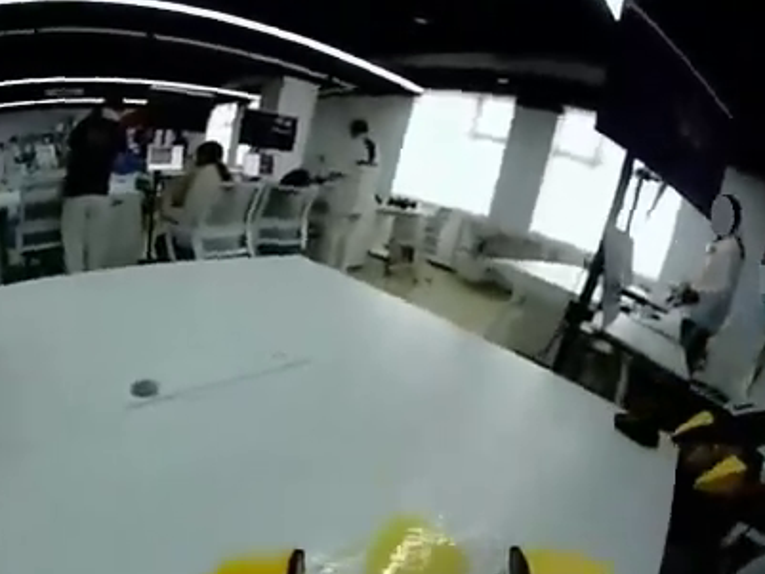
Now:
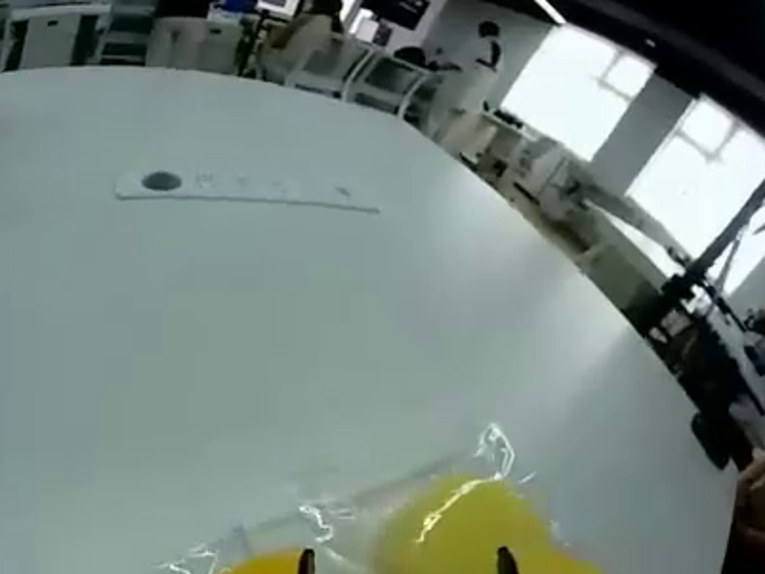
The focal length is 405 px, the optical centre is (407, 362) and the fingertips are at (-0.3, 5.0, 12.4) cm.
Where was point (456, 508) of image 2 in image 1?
[413, 540]
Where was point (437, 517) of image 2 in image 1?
[400, 550]
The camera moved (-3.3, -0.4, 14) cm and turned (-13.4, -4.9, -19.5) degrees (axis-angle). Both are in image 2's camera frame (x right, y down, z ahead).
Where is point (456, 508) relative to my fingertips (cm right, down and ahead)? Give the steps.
Match in image 1: (413, 540)
Lens distortion: too large to triangulate
Depth ~ 17.3 cm
Right of the camera ~ 2.2 cm
Down from the camera ~ 6.6 cm
From the fingertips = (right, down, depth) - fingertips = (2.2, 6.6, 17.3) - (-0.3, 5.0, 12.4) = (2.5, 1.6, 4.9) cm
Between the fingers? no
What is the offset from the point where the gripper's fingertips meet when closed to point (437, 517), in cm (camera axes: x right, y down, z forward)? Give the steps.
Match in image 1: (400, 550)
Lens distortion: too large to triangulate
Depth ~ 16.7 cm
Right of the camera ~ 1.3 cm
Down from the camera ~ 6.8 cm
From the fingertips = (right, down, depth) - fingertips = (1.3, 6.8, 16.7) - (-0.3, 5.0, 12.4) = (1.6, 1.8, 4.3) cm
Between the fingers? no
